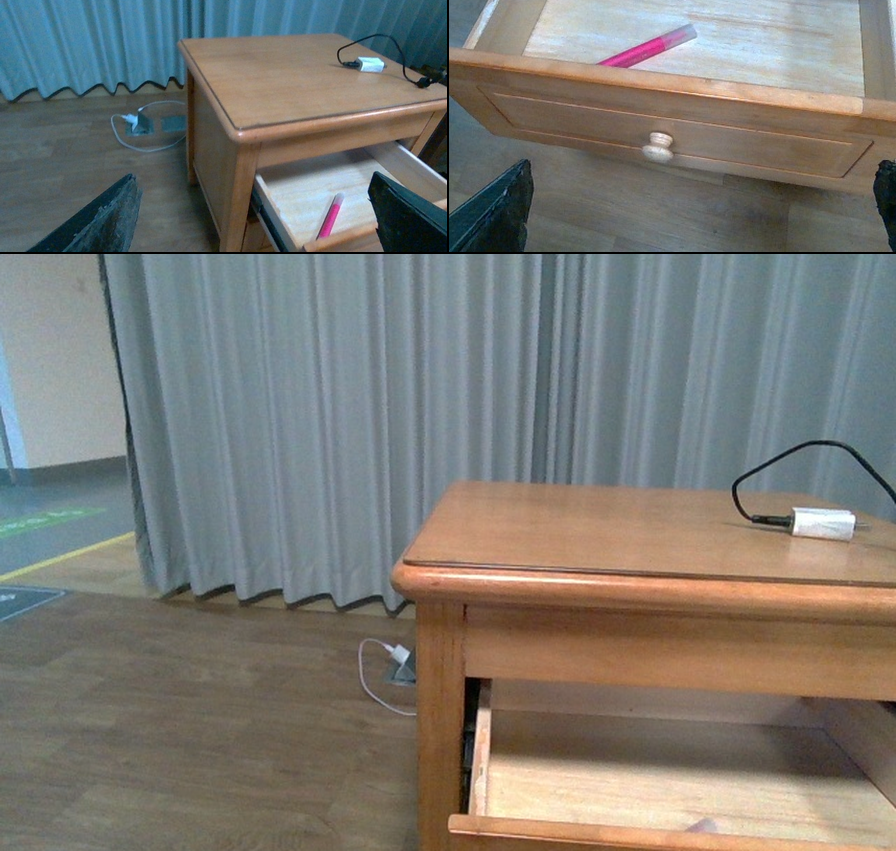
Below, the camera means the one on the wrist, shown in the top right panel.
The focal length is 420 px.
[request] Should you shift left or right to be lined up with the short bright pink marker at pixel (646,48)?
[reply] left
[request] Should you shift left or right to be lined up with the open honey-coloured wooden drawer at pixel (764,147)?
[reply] right
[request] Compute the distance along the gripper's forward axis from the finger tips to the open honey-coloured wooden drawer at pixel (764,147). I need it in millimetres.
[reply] roughly 166 millimetres
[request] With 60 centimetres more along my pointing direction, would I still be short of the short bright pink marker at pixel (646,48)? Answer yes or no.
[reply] no
